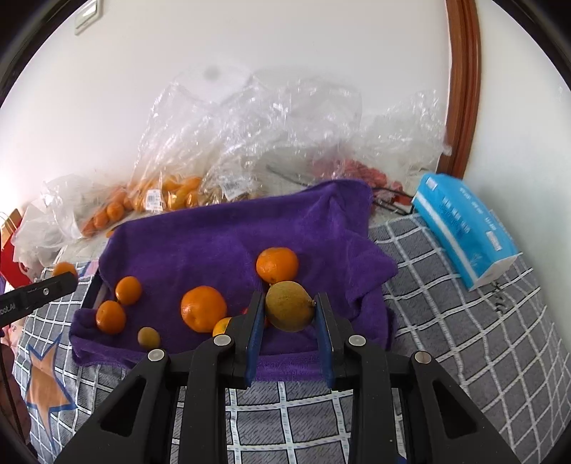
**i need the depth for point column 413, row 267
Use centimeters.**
22.2

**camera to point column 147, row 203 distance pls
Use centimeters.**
33.6

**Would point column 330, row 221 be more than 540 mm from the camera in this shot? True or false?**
false

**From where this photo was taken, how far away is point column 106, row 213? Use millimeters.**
332

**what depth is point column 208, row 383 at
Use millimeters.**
53

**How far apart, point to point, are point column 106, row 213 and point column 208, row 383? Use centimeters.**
46.0

